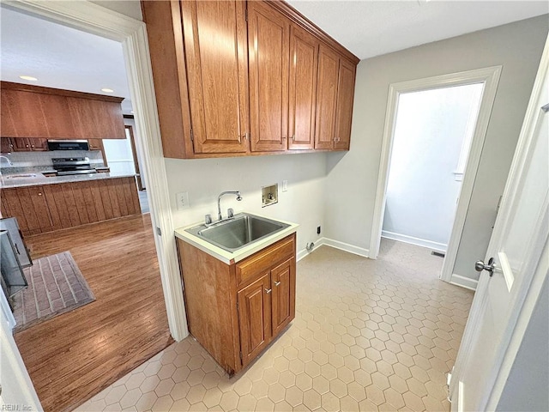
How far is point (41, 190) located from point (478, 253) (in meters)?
6.23

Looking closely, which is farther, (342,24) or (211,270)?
(342,24)

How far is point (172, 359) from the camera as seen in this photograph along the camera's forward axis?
62.5 inches

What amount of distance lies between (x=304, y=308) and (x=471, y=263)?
5.94ft

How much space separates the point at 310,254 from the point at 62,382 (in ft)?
8.30

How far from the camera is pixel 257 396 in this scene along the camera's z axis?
1341 mm

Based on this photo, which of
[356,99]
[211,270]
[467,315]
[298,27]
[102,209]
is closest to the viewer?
[211,270]

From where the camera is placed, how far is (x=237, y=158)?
6.15 ft

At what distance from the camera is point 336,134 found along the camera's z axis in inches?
95.0

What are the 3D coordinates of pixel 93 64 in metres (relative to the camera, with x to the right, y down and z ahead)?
(-2.15, -1.68, 2.58)

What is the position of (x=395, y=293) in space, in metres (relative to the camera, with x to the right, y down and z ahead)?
(1.24, 0.91, 2.23)

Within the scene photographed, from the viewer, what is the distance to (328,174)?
3.02 m

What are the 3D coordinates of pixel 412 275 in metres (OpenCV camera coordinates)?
(1.61, 0.82, 2.53)

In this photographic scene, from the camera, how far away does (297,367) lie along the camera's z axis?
1.51 metres

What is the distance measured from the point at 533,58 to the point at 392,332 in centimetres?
242

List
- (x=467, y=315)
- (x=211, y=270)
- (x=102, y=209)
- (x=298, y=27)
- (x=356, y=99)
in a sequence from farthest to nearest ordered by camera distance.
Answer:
1. (x=102, y=209)
2. (x=356, y=99)
3. (x=467, y=315)
4. (x=298, y=27)
5. (x=211, y=270)

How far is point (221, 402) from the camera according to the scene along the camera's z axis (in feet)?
4.30

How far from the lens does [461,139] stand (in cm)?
273

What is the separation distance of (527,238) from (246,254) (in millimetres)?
1159

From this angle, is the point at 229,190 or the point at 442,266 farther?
the point at 442,266

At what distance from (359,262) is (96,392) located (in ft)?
8.87

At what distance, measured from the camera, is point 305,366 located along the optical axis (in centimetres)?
152

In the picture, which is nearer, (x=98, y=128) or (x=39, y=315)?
(x=39, y=315)
